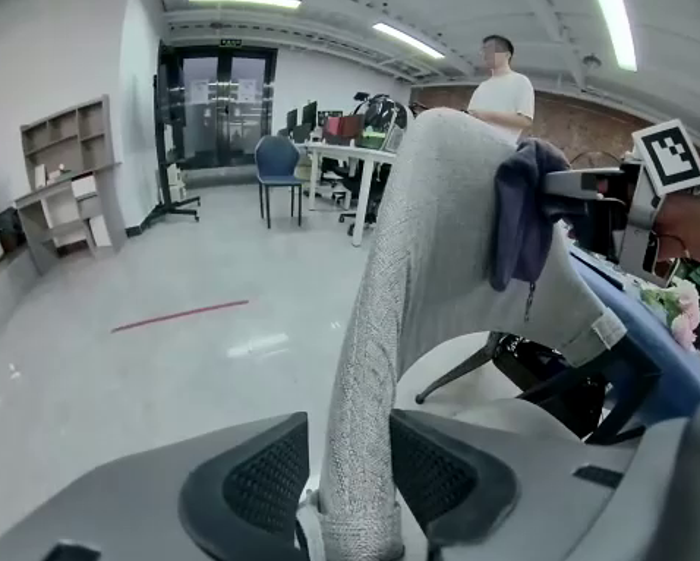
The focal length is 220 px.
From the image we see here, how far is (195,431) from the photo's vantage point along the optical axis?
53.1cm

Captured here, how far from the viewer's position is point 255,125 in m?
3.726

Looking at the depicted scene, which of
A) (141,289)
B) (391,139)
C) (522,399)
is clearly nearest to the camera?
(522,399)

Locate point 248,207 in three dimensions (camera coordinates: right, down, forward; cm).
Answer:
(-126.2, -93.7, 258.1)

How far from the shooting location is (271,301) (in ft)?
3.788

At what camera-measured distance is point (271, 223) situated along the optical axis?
2.171 metres

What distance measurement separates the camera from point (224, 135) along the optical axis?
11.657 feet

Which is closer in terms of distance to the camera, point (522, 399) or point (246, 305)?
point (522, 399)

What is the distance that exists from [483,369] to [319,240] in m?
1.566

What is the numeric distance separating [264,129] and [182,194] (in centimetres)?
231.1

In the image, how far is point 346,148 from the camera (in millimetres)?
1719

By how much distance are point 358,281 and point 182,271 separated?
118.5 centimetres

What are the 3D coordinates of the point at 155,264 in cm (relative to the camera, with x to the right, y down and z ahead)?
(-139.9, -15.0, 129.4)

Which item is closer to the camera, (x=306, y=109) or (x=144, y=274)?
(x=144, y=274)

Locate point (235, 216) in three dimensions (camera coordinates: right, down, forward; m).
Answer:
(-1.260, -0.733, 2.255)

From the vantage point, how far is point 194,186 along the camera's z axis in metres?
3.523

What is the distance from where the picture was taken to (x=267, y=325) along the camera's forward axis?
3.274ft

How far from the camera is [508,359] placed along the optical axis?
55.1cm

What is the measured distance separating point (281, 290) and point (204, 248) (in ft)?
2.892

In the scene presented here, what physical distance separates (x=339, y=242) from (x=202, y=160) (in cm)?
376.2

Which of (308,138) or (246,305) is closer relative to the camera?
(246,305)

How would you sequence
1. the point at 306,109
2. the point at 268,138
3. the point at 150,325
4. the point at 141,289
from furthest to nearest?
the point at 306,109 → the point at 268,138 → the point at 141,289 → the point at 150,325

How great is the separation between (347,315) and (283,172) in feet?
5.831
